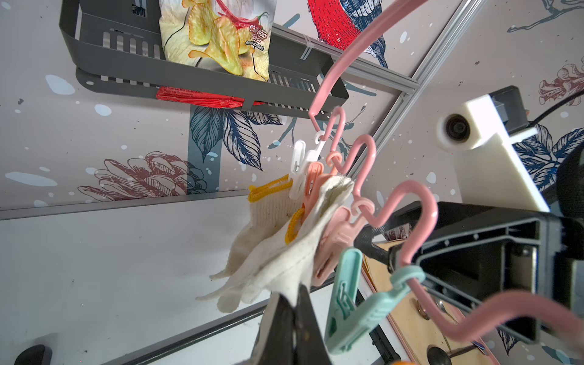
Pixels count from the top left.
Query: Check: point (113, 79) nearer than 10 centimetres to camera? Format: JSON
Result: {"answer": false}
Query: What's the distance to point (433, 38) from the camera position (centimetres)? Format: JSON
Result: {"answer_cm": 60.3}
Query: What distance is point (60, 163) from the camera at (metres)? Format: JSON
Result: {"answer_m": 0.415}
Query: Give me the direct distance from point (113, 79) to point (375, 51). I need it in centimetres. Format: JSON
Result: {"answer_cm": 59.1}
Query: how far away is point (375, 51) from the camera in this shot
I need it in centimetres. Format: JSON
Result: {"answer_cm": 56.6}
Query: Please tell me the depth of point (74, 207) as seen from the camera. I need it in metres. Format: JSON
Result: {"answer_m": 0.452}
